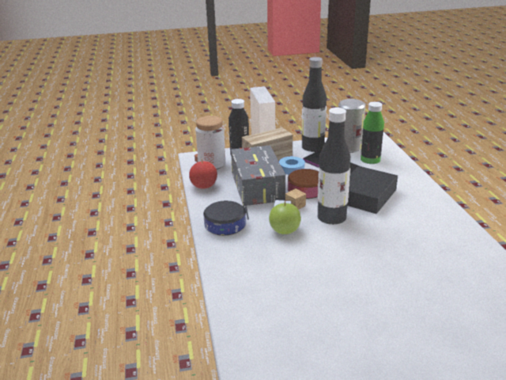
the can located at column 304, row 182 observed depth ... 1.17 m.
the spot at pixel column 349, row 147 distance from lens ... 1.37 m.
closer to camera (the bottle located at column 372, row 134 vs the spot at pixel column 311, row 39) ... The bottle located at column 372, row 134.
camera depth of the box located at column 370, row 188 ... 1.14 m.
sensor-to-spot at pixel column 316, row 298 distance ... 0.90 m.
the spot at pixel column 280, row 144 camera distance ... 1.33 m.
